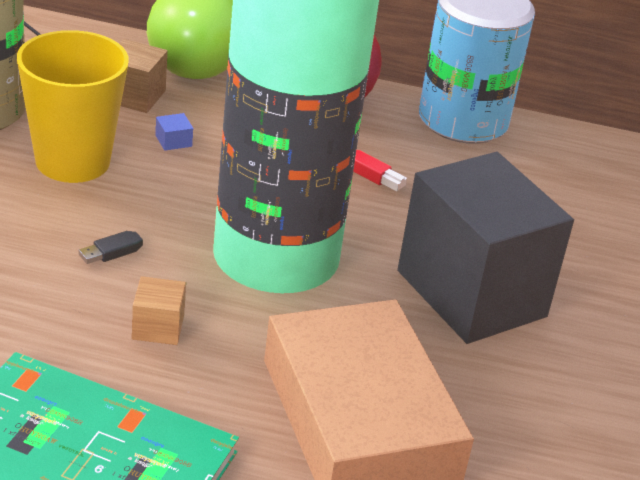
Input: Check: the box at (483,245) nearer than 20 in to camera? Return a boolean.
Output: false
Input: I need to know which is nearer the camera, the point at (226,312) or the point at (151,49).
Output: the point at (226,312)
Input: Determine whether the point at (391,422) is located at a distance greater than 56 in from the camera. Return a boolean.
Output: false
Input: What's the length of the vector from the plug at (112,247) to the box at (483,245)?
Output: 9.9 in
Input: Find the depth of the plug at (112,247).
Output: 36.6 in
